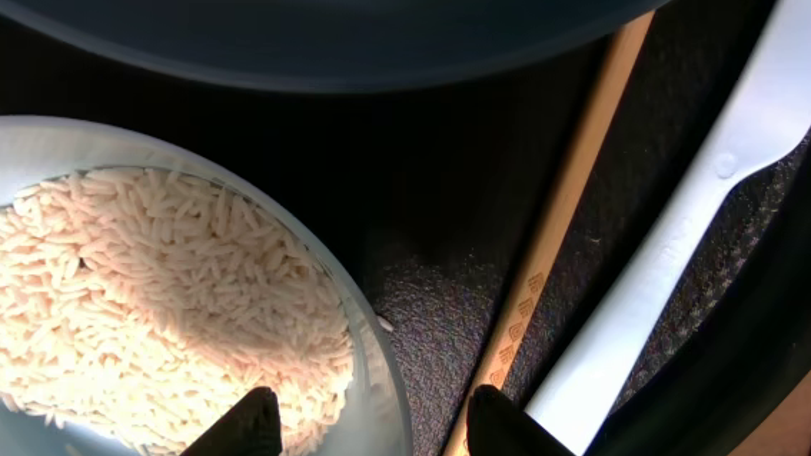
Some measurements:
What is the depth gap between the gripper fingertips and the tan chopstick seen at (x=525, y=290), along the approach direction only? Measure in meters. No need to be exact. Approximately 0.03 meters.
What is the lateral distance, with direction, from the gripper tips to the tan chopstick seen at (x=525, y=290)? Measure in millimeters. Looks like 40 millimeters to the right.
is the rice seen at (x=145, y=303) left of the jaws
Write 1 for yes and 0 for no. 1
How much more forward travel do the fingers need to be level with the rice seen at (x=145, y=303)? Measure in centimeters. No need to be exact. Around 2 centimeters to go.
